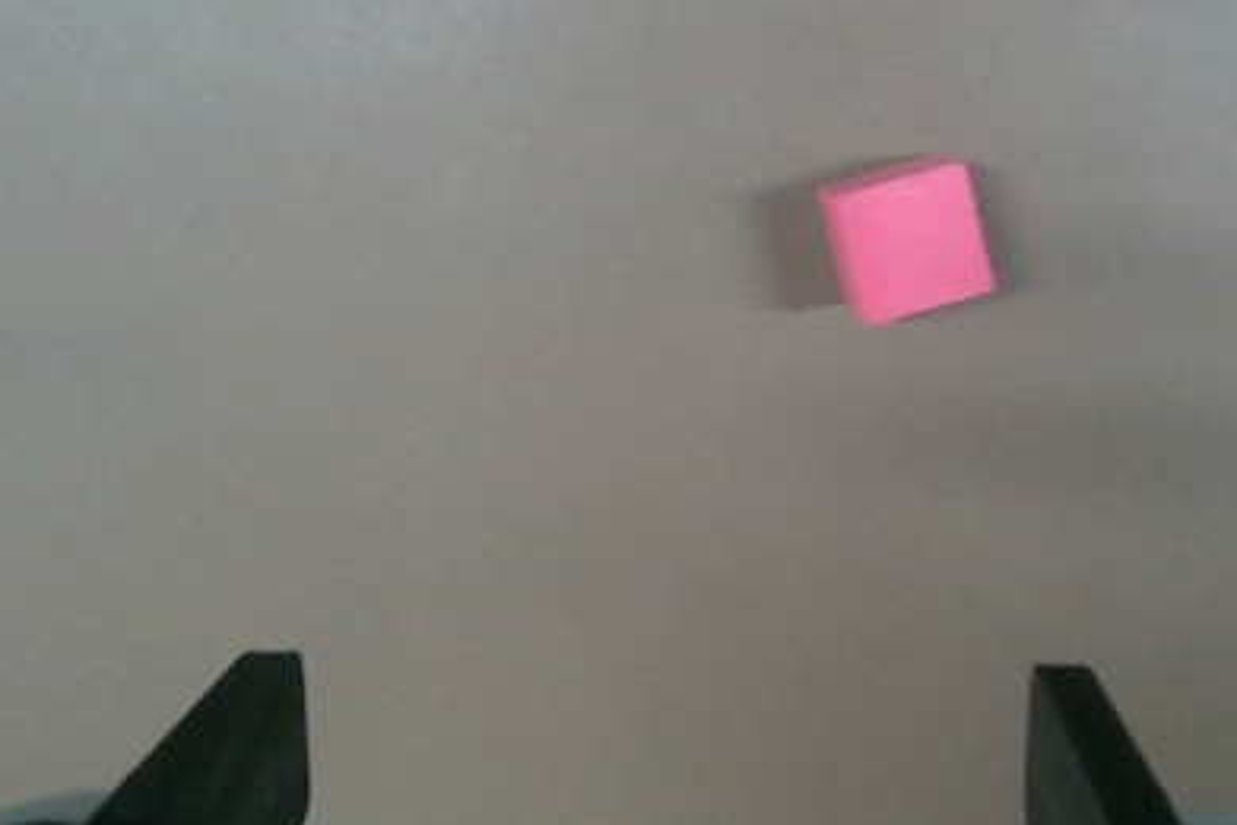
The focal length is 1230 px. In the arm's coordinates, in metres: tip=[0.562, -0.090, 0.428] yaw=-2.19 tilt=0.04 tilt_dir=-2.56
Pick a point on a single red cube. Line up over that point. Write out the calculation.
Single red cube: pixel (905, 242)
Spot straight below the gripper: (689, 303)
Error right in the picture ≈ 0.096 m
Error up in the picture ≈ 0.033 m
Picture right, in the arm's axes = (cos(yaw), sin(yaw)) = (cos(-2.19), sin(-2.19)) = (-0.580, -0.814)
Picture up, in the arm's axes = (-sin(yaw), cos(yaw)) = (0.814, -0.580)
Move = error right · picture right + error up · picture up = 0.096 · (-0.580, -0.814) + 0.033 · (0.814, -0.580) = (-0.029, -0.097) m
Target = tip + move = (0.562, -0.090) + (-0.029, -0.097) = (0.533, -0.187) m
Distance to move = √((-0.029)² + (-0.097)²) = 0.101 m
Lined up before the move (within 0.02 m)? 0.101 ≥ 0.02, so no
